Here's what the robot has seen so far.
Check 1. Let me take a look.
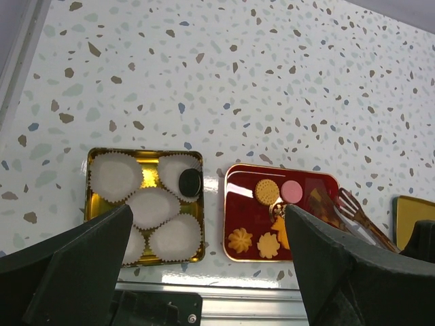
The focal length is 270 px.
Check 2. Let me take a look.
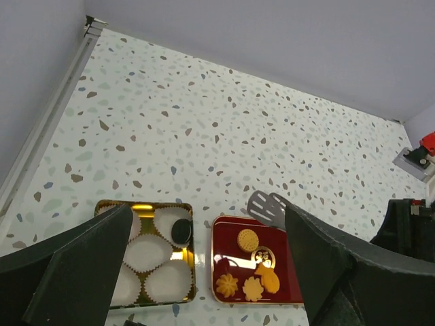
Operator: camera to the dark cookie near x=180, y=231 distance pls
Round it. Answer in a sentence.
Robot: Looking through the camera, the dark cookie near x=180, y=231 is about 49 cm away.
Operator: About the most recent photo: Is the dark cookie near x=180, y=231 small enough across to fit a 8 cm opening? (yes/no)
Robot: Yes.
